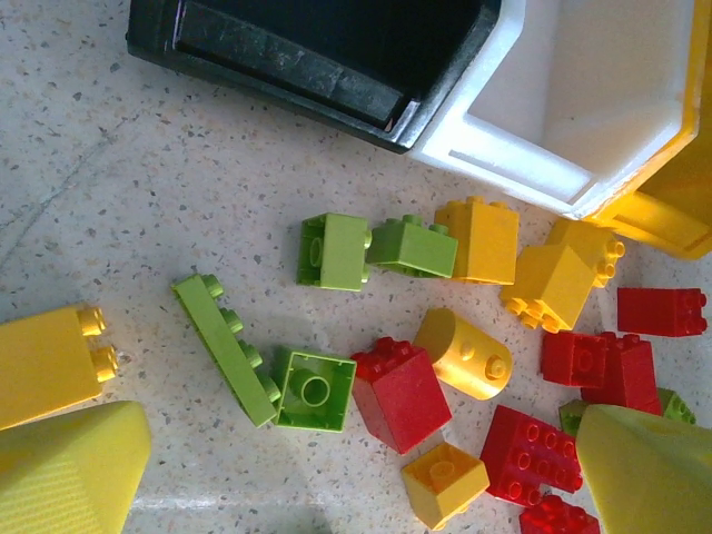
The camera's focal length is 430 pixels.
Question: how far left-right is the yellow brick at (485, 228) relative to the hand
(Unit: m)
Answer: 0.061 m right.

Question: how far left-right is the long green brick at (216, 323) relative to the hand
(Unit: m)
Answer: 0.054 m left.

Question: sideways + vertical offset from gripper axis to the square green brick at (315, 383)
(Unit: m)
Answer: 0.021 m left, 0.060 m down.

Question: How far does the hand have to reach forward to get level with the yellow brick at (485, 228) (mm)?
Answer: About 136 mm.

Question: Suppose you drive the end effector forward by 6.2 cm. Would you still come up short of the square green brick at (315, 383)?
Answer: Yes.

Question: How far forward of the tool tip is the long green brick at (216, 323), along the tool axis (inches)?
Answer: About 2.5 in.

